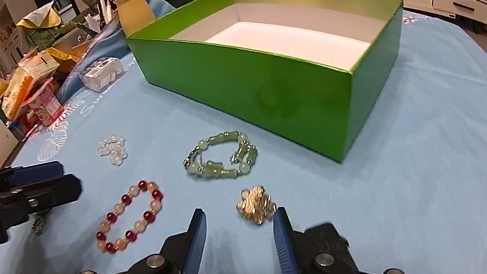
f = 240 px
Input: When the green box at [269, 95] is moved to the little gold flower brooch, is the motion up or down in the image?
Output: Down.
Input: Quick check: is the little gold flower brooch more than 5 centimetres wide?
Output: No.
